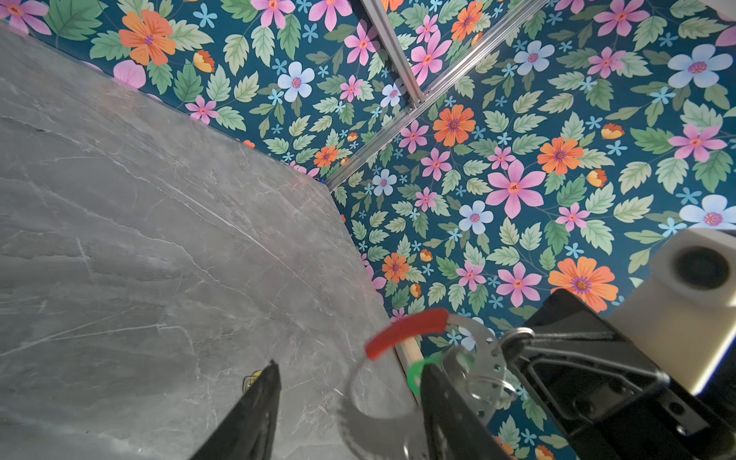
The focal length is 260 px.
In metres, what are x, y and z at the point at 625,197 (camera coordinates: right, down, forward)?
(0.593, -0.072, 0.560)

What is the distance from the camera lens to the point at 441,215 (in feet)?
2.50

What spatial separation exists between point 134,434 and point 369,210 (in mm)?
744

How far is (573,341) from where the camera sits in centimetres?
14.7

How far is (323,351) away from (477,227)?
513 millimetres

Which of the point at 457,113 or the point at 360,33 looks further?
the point at 457,113

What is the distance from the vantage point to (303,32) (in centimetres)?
51.9

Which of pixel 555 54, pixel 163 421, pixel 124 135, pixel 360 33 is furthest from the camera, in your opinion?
pixel 555 54

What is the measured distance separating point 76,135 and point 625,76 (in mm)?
1016

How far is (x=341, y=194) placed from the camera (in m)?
0.95

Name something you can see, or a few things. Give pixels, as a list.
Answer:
- green tag (416,372)

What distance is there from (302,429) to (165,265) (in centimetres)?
26.6

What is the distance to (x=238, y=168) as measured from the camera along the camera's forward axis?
0.55 meters

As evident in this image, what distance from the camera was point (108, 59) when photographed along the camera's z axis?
41.3 cm

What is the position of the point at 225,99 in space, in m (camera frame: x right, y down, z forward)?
(-0.271, -0.266, 0.548)

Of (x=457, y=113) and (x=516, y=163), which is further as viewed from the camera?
(x=457, y=113)

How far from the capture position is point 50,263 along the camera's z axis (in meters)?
0.24

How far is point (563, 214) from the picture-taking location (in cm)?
61.3
